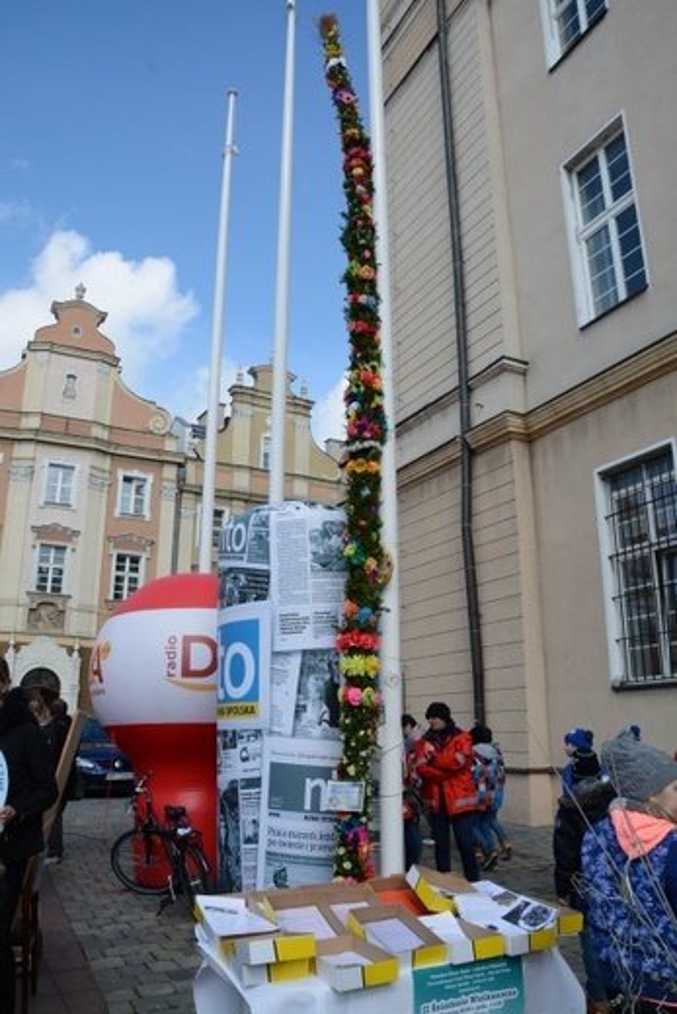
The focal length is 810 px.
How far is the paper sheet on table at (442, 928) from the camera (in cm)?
297.9
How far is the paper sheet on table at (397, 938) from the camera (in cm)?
284.4
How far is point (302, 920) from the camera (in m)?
3.019
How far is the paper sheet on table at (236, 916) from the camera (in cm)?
292.9
